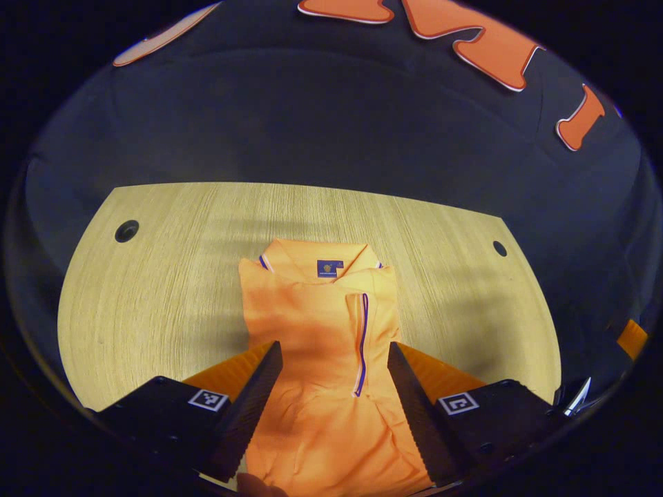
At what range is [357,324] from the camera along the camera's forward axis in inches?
10.99

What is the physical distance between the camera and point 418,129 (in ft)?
1.030

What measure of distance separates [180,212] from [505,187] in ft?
2.519

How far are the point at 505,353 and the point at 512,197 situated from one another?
0.476 meters

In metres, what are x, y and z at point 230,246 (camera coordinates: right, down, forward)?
(-0.167, -0.005, 0.337)

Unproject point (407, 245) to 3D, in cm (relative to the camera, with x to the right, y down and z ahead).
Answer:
(14.5, -0.7, 40.5)

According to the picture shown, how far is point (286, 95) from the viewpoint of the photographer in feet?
0.844

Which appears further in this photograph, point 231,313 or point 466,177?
point 466,177

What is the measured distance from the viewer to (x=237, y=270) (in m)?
0.313

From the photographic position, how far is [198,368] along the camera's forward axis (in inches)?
8.14

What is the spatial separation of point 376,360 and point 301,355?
3.75 inches

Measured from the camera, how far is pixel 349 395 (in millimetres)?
211

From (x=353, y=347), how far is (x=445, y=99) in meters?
0.451

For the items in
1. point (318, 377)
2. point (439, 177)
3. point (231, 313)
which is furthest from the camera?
point (439, 177)

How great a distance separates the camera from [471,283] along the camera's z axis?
37.9cm

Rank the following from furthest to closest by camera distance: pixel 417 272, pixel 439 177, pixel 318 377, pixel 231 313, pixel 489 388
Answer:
1. pixel 439 177
2. pixel 417 272
3. pixel 231 313
4. pixel 318 377
5. pixel 489 388

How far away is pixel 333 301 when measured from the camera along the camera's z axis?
0.303 metres

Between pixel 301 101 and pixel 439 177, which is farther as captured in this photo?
pixel 439 177

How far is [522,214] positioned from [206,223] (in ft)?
2.879

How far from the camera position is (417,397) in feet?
0.244

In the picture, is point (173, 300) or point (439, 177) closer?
point (173, 300)

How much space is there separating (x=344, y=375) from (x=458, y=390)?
19.5 centimetres

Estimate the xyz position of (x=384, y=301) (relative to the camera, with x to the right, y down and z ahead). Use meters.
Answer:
(0.075, 0.086, 0.299)
